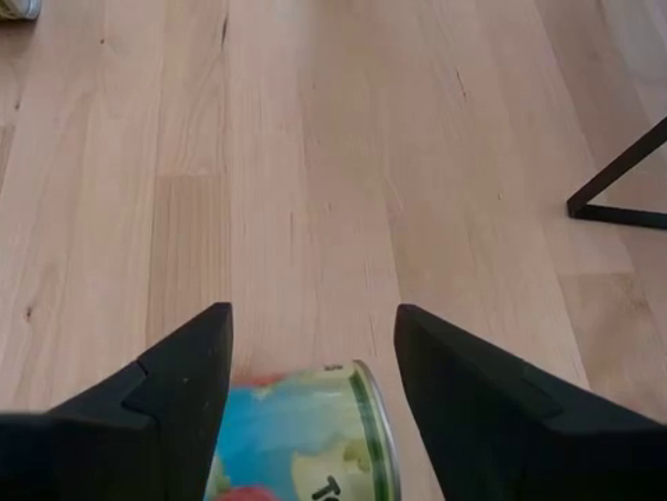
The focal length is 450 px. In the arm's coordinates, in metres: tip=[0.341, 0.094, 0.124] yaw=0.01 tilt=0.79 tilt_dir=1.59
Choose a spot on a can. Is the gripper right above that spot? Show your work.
Can: pixel (303, 432)
Going straight down, the gripper lands at: (302, 379)
Error right in the image ≈ -0.001 m
Error up in the image ≈ -0.020 m
Image right, in the arm's axes = (cos(yaw), sin(yaw)) = (cos(0.01), sin(0.01)) = (1.000, 0.010)
Image up, in the arm's axes = (-sin(yaw), cos(yaw)) = (-0.010, 1.000)
Move = error right · image right + error up · image up = -0.001 · (1.000, 0.010) + (-0.020) · (-0.010, 1.000) = (-0.001, -0.020) m
Target = tip + move = (0.341, 0.094) + (-0.001, -0.020) = (0.340, 0.074) m
Length of the move = √((-0.001)² + (-0.020)²) = 0.02002 m
Lined up (within 0.02 m)? 0.02002 ≥ 0.02, so no
